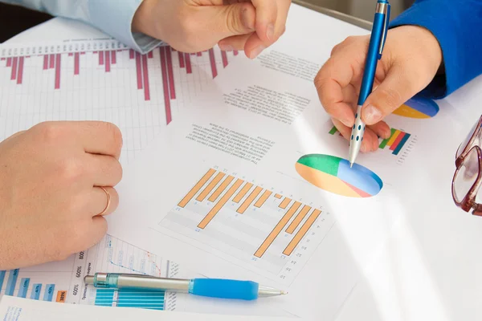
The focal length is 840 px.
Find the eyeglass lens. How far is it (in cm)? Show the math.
Location: (467, 176)
Opposite edges: (459, 201), (475, 148)
Span in pixels = √((475 − 459)² + (201 − 148)²) = 55 px
Actual span ≈ 4.1 cm
Depth = focal length × actual span ÷ span in pixels = 840 × 4.1 ÷ 55 = 62.6 cm
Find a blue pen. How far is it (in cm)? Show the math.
Location: (185, 286)
Opposite edges: (83, 278), (284, 292)
Span in pixels = √((284 − 83)² + (292 − 278)²) = 201 px
Actual span ≈ 14.2 cm
Depth = focal length × actual span ÷ span in pixels = 840 × 14.2 ÷ 201 = 59.3 cm
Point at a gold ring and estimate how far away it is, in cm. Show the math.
Location: (108, 201)
Opposite edges: (103, 214), (106, 189)
Span in pixels = √((106 − 103)² + (214 − 189)²) = 25 px
Actual span ≈ 1.9 cm
Depth = focal length × actual span ÷ span in pixels = 840 × 1.9 ÷ 25 = 63.8 cm
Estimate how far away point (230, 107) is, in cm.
73.8
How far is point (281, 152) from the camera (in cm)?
69.3
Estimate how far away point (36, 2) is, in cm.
84.0
